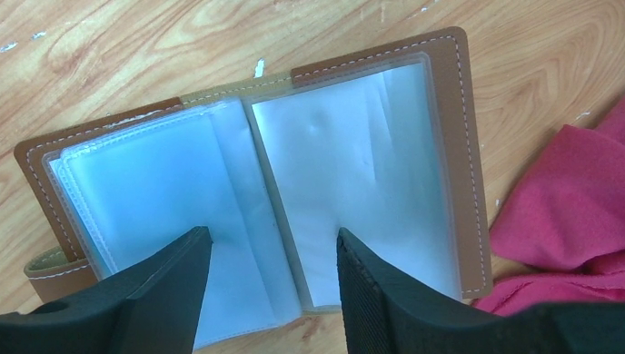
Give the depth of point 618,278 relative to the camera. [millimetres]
167 millimetres
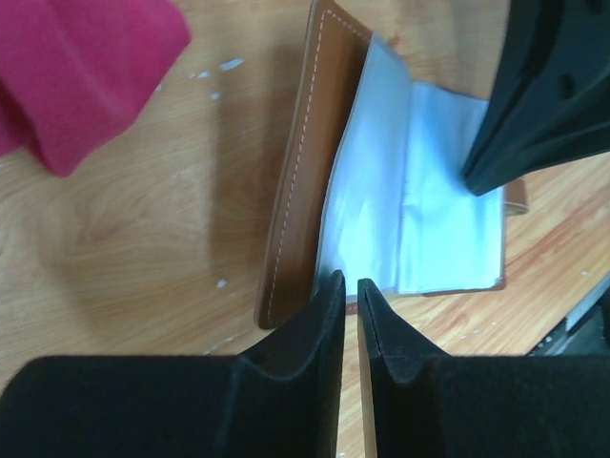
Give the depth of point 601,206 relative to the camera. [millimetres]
294 millimetres
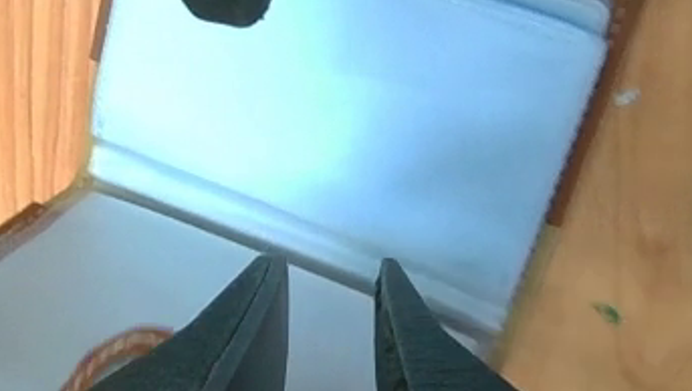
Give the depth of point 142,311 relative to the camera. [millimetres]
157 millimetres
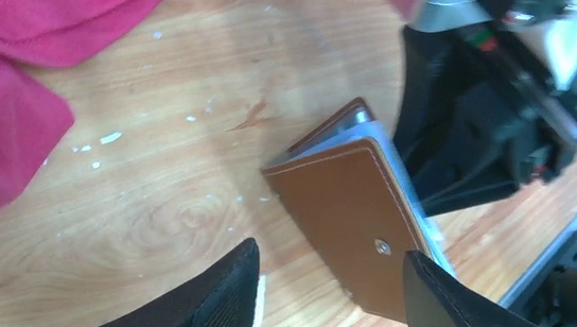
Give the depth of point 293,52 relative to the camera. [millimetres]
270 millimetres
